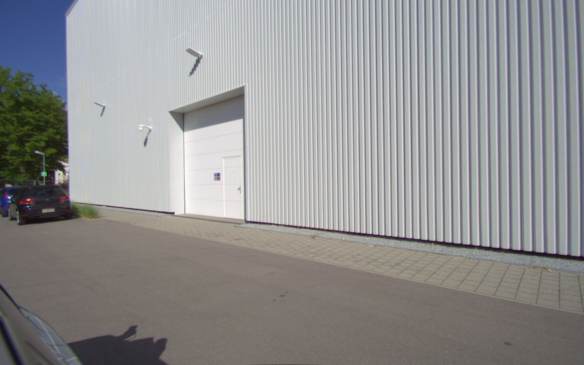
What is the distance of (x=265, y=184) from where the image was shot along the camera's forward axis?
9.08 m

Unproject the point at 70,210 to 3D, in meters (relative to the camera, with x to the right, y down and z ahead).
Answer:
(-8.90, 1.16, 12.43)

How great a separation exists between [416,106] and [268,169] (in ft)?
14.5

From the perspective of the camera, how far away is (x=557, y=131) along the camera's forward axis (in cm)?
474

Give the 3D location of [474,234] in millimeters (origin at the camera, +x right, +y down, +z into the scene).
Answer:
(3368, 936, 5481)

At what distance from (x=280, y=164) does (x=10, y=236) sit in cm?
849

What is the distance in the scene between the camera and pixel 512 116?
16.8 ft

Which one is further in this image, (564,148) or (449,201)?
(449,201)

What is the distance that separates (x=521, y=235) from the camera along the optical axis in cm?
499

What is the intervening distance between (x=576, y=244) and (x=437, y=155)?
95.4 inches

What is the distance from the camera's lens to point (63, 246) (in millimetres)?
7497

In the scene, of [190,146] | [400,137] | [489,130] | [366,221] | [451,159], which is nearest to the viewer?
[489,130]

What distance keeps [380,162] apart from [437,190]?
50.3 inches

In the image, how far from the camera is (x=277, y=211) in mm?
8777

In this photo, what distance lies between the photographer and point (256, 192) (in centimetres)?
931

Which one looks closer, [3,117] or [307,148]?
[307,148]

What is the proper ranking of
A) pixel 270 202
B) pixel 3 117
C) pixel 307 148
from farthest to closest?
1. pixel 3 117
2. pixel 270 202
3. pixel 307 148

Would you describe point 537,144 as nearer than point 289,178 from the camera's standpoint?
Yes

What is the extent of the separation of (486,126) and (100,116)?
67.2ft

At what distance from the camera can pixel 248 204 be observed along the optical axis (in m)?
9.54

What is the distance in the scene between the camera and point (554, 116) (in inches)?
188

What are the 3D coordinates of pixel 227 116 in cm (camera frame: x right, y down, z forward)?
(-224, -238, 1135)

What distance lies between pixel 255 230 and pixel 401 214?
3980 mm
